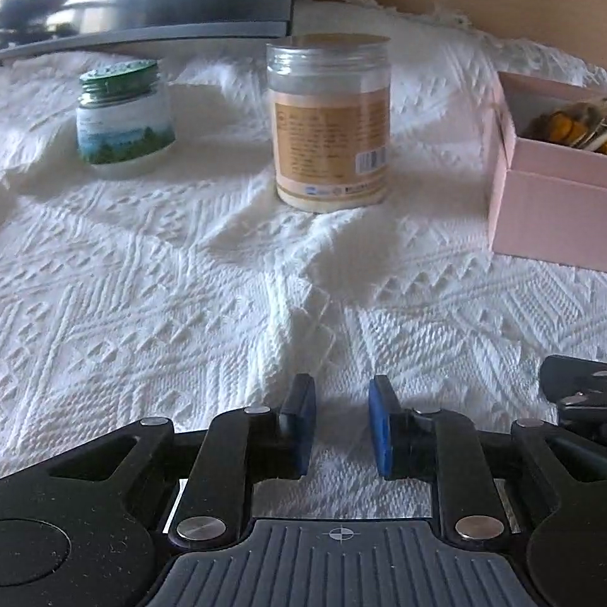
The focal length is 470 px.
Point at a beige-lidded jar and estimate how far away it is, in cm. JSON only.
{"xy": [329, 84], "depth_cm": 22.9}
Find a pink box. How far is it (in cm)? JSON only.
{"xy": [567, 206], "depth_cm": 21.1}
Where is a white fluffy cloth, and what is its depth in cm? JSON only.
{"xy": [21, 306], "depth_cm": 19.0}
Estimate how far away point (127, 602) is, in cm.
4.2
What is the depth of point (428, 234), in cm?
25.3
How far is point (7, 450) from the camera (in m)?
0.126
